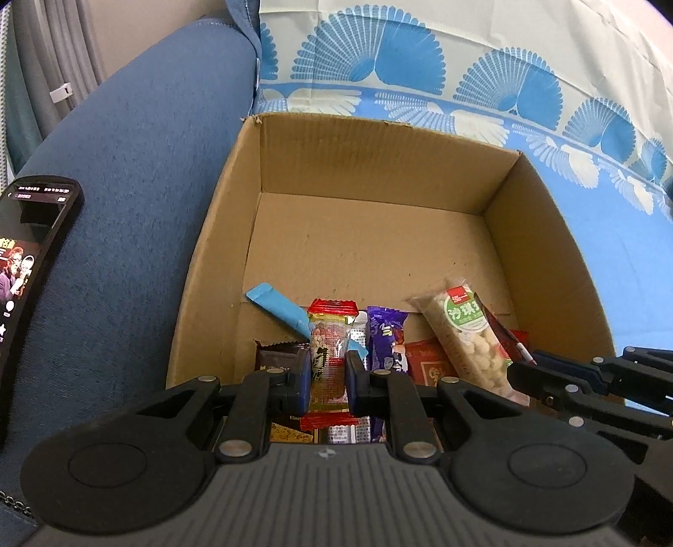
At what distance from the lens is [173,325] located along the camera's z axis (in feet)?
0.580

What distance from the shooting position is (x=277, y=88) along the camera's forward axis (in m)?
0.465

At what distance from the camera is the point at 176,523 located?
0.036 meters

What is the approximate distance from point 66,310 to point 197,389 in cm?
10.1

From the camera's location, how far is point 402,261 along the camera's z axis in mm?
299

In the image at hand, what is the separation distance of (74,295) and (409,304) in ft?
0.840

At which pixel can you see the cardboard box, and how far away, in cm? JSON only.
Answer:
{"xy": [542, 235], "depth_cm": 24.2}

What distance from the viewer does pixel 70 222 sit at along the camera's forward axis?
0.129 m

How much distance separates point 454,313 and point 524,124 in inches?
21.65

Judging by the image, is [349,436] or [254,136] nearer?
[349,436]

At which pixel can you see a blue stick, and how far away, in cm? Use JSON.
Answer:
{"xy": [279, 309], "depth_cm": 24.6}

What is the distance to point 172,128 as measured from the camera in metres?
0.215

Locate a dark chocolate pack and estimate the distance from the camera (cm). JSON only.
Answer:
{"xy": [264, 357], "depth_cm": 21.9}

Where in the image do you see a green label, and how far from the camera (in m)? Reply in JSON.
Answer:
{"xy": [465, 314], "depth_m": 0.238}

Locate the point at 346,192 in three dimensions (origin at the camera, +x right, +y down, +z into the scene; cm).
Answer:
(1.8, -9.5, 32.2)

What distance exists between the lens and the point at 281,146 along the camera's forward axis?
27.4 centimetres

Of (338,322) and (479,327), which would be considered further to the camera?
(479,327)

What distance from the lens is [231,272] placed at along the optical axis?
227 mm

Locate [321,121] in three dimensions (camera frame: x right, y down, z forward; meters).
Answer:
(-0.007, -0.142, 0.252)

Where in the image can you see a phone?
(30, 269)

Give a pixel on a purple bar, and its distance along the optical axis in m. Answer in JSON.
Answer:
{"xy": [387, 336], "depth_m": 0.226}

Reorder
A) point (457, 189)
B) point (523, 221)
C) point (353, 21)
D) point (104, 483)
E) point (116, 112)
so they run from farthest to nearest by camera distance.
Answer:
point (353, 21) → point (457, 189) → point (523, 221) → point (116, 112) → point (104, 483)

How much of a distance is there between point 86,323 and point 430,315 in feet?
0.814
